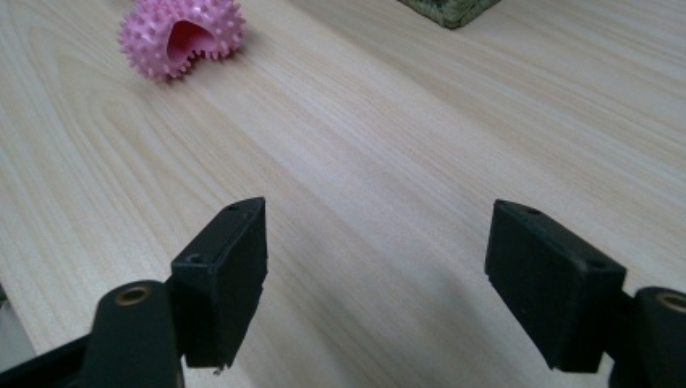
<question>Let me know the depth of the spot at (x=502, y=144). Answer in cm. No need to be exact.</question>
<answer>Approximately 15 centimetres</answer>
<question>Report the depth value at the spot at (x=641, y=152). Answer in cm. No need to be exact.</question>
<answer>Approximately 14 centimetres</answer>
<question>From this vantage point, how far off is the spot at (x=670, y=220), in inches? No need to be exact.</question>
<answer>Approximately 5 inches</answer>
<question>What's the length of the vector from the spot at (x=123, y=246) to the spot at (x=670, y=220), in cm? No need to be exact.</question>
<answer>Approximately 20 centimetres</answer>
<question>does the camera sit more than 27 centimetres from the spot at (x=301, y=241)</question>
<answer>No</answer>
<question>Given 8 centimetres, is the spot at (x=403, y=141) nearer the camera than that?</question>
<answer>No</answer>
